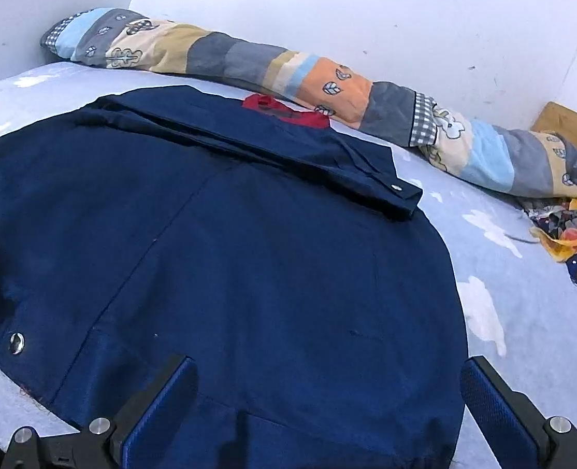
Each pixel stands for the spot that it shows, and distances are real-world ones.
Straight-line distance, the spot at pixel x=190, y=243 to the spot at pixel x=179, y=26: 81.5 cm.
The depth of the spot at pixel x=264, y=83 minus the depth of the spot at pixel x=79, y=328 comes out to 57.5 cm.
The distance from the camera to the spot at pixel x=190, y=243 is 22.1 cm.
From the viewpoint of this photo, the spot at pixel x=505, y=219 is 56.1 cm away.
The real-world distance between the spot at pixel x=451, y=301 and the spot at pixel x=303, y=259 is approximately 13.4 cm.
